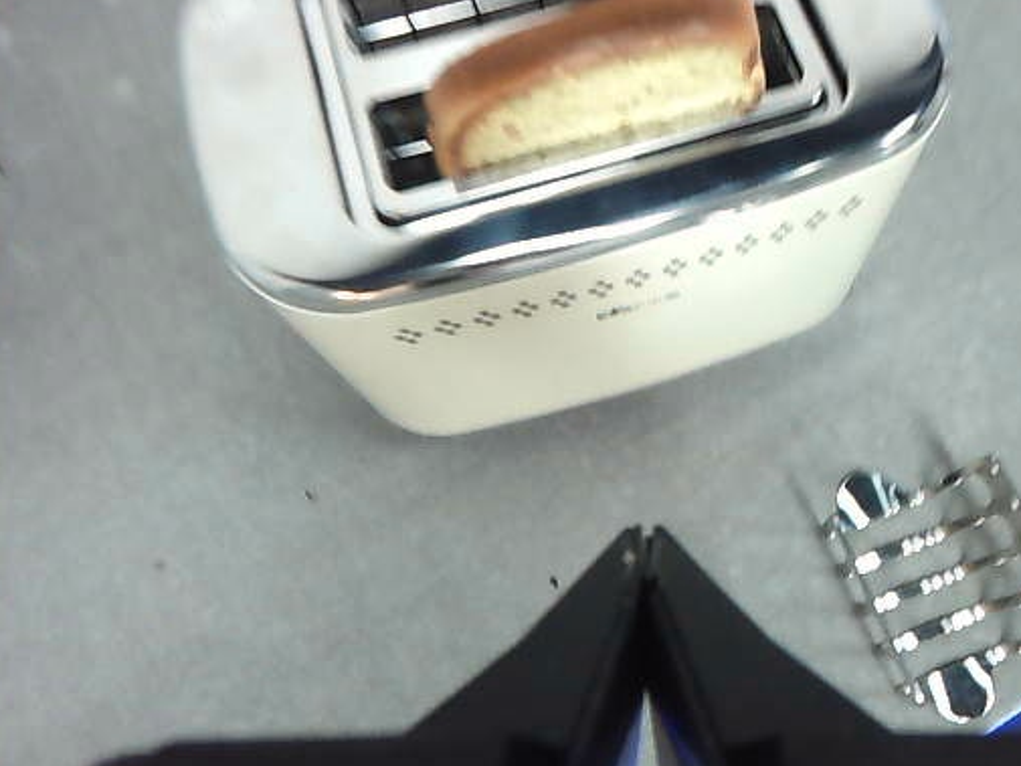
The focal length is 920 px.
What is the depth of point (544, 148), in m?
0.277
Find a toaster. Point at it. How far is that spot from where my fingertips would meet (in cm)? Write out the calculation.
Where the fingertips would meet: pixel (643, 556), depth ≈ 13.3 cm
Toaster: pixel (591, 310), depth ≈ 32.4 cm
Forward = object depth − fingertip depth = 32.4 − 13.3 = 19.1 cm
Right of the fingertips ≈ -1.8 cm
Down from the fingertips ≈ -4.8 cm
Distance = √(forward² + right² + down²) = √(19.1² + (-1.8)² + (-4.8)²) = 19.8 cm
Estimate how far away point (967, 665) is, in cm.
40.9
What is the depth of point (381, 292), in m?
0.277
